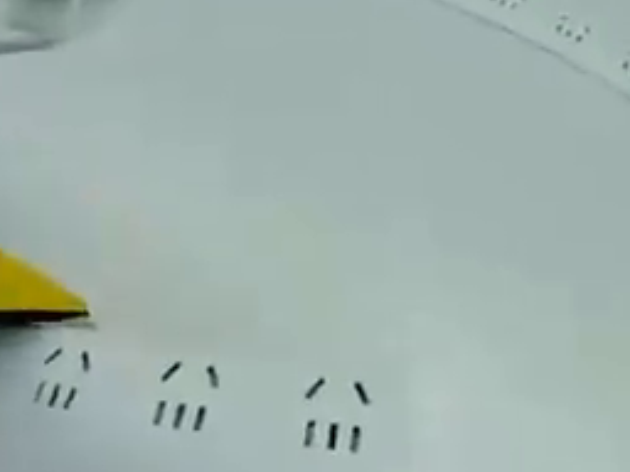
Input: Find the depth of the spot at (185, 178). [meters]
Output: Around 0.22 m.
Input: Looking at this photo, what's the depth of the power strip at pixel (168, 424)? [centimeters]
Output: 14 cm, roughly.
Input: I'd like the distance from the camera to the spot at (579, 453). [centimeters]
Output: About 15 cm from the camera.
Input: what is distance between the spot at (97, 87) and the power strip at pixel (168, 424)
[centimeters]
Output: They're about 20 cm apart.
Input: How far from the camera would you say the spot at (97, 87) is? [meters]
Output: About 0.26 m from the camera.
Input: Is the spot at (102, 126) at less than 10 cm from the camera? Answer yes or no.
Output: no
